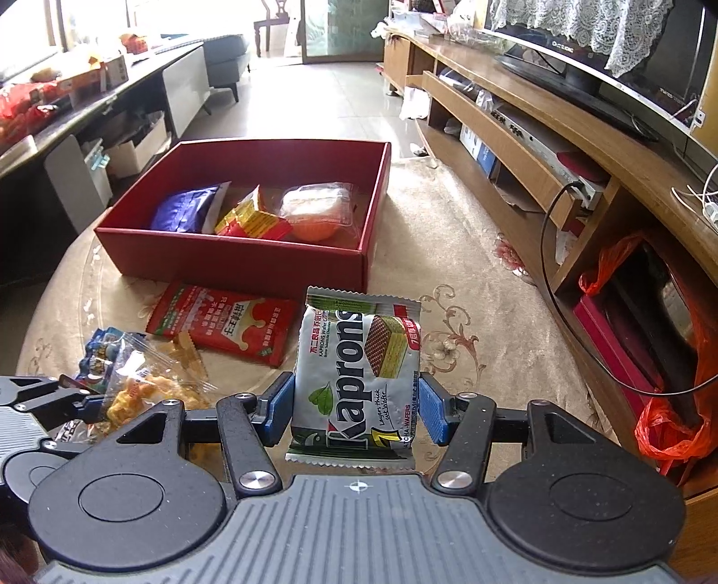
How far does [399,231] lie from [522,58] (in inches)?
39.55

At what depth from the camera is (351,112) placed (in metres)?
1.315

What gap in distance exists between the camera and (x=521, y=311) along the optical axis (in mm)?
286

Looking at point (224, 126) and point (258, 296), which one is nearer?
point (258, 296)

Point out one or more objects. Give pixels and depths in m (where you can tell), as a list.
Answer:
- wooden TV stand (598, 142): 0.321 m
- red plastic bag (673, 426)

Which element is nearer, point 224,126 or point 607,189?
point 607,189

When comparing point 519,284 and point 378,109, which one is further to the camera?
point 378,109

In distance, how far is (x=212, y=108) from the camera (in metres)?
1.412

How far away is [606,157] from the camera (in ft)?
0.980

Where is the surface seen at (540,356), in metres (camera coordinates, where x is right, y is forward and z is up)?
(0.157, 0.258, -0.045)

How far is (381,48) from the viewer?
2.149 metres

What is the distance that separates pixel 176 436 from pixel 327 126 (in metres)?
1.350

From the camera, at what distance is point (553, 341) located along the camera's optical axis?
0.266m

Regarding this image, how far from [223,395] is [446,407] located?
0.191 meters

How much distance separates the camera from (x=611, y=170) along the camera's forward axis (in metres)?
0.297

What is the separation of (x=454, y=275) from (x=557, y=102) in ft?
1.463

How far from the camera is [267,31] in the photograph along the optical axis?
2.422 metres

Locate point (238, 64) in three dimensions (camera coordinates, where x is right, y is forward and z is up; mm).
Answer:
(-611, 1299, 1210)
